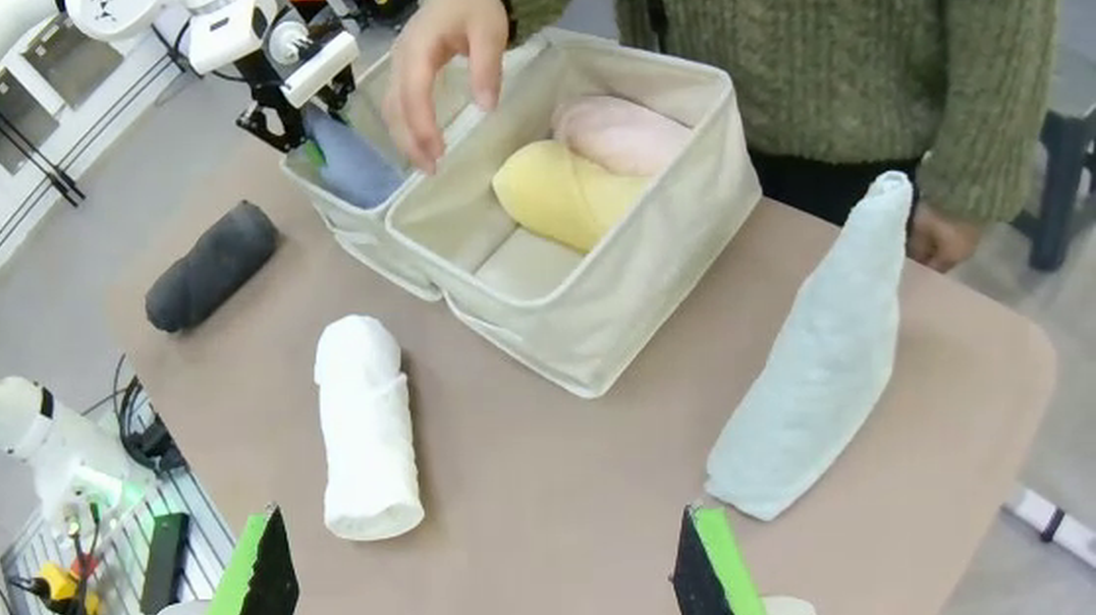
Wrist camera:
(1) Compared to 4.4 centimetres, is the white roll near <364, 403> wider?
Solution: yes
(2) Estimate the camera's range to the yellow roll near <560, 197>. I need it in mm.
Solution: 671 millimetres
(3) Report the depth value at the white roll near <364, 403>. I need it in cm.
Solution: 62.6 centimetres
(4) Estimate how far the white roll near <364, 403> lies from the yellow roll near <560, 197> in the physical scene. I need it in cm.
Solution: 26.8 centimetres
